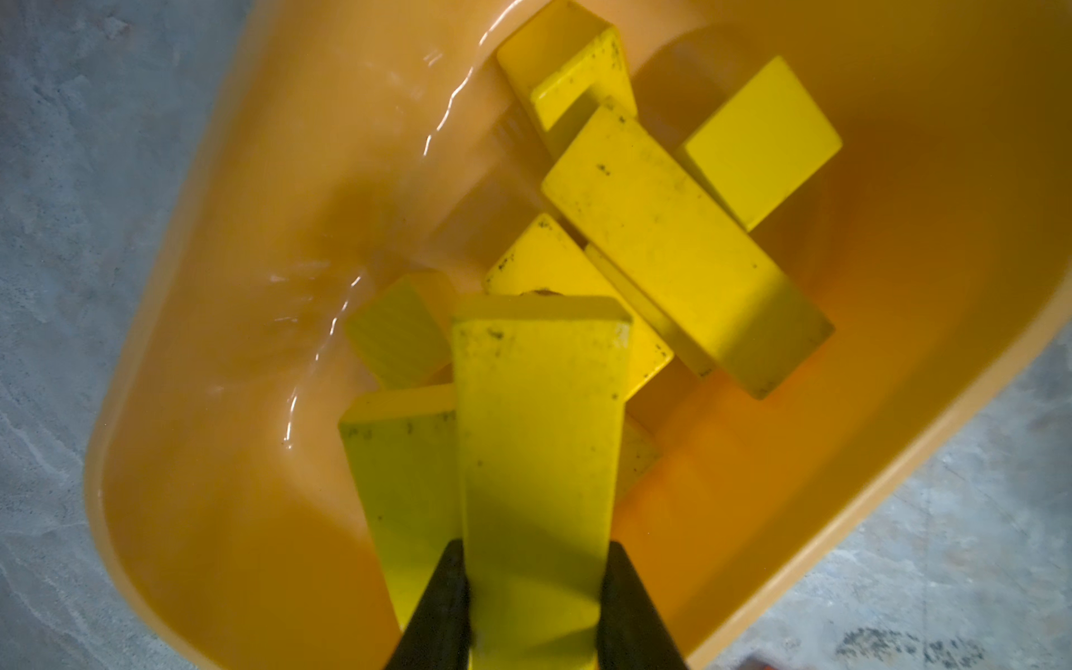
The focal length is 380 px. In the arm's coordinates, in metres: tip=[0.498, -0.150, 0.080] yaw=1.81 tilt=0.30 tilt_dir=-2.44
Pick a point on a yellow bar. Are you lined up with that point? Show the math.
Yellow bar: pixel (396, 426)
Where the gripper would land: (530, 552)
Error right in the image ≈ -0.032 m
Error up in the image ≈ 0.032 m
Image right, in the arm's axes = (cos(yaw), sin(yaw)) = (cos(1.81), sin(1.81)) = (-0.237, 0.972)
Image up, in the arm's axes = (-sin(yaw), cos(yaw)) = (-0.972, -0.237)
Move = error right · image right + error up · image up = -0.032 · (-0.237, 0.972) + 0.032 · (-0.972, -0.237) = (-0.024, -0.039) m
Target = tip + move = (0.498, -0.150) + (-0.024, -0.039) = (0.474, -0.189) m
Length of the move = √((-0.024)² + (-0.039)²) = 0.046 m
Lined up (within 0.02 m)? 0.046 ≥ 0.02, so no
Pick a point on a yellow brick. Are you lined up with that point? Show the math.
Yellow brick: pixel (563, 57)
Where the gripper would land: (530, 552)
Error right in the image ≈ 0.005 m
Error up in the image ≈ 0.122 m
Image right, in the arm's axes = (cos(yaw), sin(yaw)) = (cos(1.81), sin(1.81)) = (-0.237, 0.972)
Image up, in the arm's axes = (-sin(yaw), cos(yaw)) = (-0.972, -0.237)
Move = error right · image right + error up · image up = 0.005 · (-0.237, 0.972) + 0.122 · (-0.972, -0.237) = (-0.120, -0.024) m
Target = tip + move = (0.498, -0.150) + (-0.120, -0.024) = (0.378, -0.174) m
Length of the move = √((-0.120)² + (-0.024)²) = 0.122 m
Lined up (within 0.02 m)? 0.122 ≥ 0.02, so no
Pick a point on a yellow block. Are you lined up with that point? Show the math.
Yellow block: pixel (616, 182)
Where the gripper would land: (530, 552)
Error right in the image ≈ 0.021 m
Error up in the image ≈ 0.089 m
Image right, in the arm's axes = (cos(yaw), sin(yaw)) = (cos(1.81), sin(1.81)) = (-0.237, 0.972)
Image up, in the arm's axes = (-sin(yaw), cos(yaw)) = (-0.972, -0.237)
Move = error right · image right + error up · image up = 0.021 · (-0.237, 0.972) + 0.089 · (-0.972, -0.237) = (-0.091, -0.001) m
Target = tip + move = (0.498, -0.150) + (-0.091, -0.001) = (0.407, -0.151) m
Length of the move = √((-0.091)² + (-0.001)²) = 0.091 m
Lined up (within 0.02 m)? 0.091 ≥ 0.02, so no
